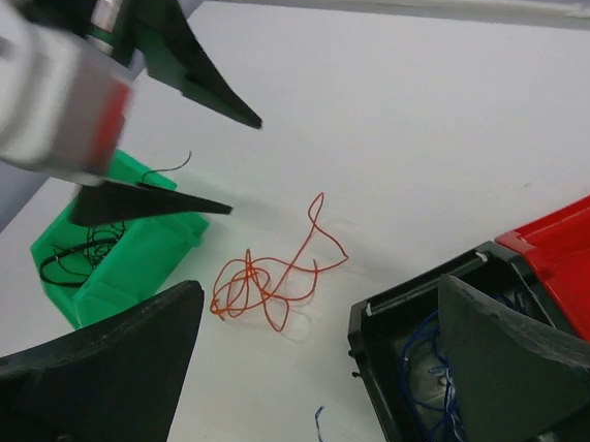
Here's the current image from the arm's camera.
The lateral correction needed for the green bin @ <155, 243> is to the left.
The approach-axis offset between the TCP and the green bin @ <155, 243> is 0.180 m.
